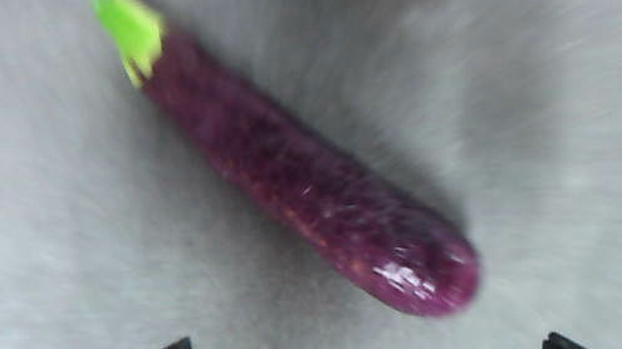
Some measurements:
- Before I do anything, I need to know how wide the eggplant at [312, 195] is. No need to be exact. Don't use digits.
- Thirty-five millimetres
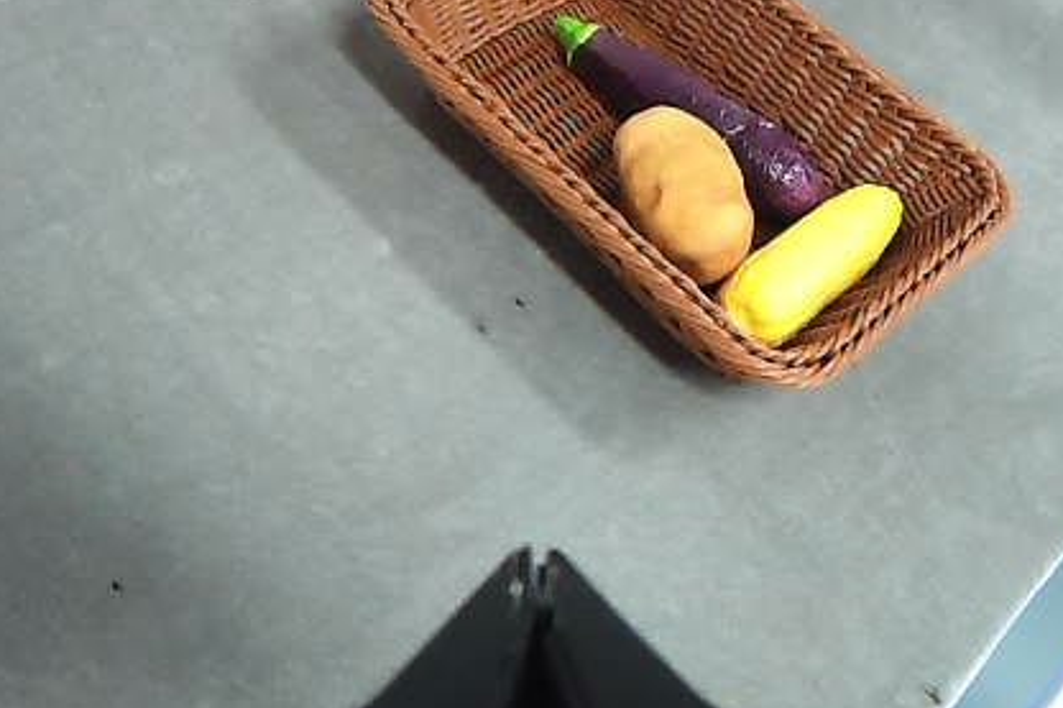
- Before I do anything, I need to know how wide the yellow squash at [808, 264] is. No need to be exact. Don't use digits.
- Thirty-nine millimetres
